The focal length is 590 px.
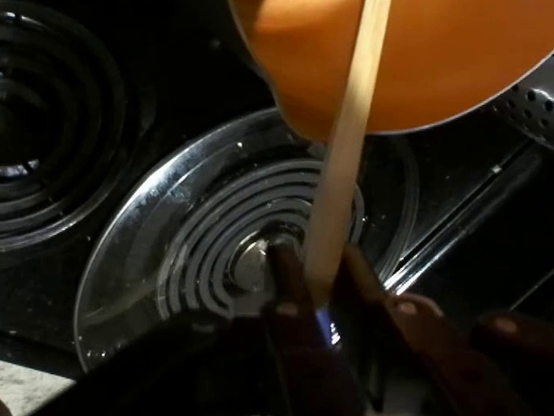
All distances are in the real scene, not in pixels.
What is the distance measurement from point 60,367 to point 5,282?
0.316 feet

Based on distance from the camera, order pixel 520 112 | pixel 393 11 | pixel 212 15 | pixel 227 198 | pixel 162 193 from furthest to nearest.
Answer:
pixel 520 112
pixel 227 198
pixel 162 193
pixel 393 11
pixel 212 15

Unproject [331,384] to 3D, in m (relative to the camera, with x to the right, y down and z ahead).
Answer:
(0.009, 0.028, 0.096)

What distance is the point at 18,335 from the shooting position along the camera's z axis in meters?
0.392

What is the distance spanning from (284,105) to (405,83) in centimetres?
9.4

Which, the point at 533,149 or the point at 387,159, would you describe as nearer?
the point at 387,159

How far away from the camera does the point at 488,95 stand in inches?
11.55

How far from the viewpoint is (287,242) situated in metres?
0.466

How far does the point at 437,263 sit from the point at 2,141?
1.401 ft

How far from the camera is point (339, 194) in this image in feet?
0.518

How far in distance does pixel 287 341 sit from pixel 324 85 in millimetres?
175

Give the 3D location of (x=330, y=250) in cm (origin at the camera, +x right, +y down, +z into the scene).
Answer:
(1.3, 1.1, 15.6)

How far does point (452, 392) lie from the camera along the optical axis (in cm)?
9.6

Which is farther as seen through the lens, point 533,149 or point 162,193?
point 533,149

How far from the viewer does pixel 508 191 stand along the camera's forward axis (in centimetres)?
58.3

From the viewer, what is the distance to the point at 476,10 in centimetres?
32.6

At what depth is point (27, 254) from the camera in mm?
356

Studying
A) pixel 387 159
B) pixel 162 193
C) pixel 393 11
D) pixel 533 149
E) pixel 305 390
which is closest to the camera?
pixel 305 390

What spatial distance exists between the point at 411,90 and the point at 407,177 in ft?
0.716

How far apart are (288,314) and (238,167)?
28.0 cm

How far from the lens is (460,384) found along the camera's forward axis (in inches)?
3.88

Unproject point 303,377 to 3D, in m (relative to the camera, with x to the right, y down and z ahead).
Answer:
(0.004, 0.028, 0.097)
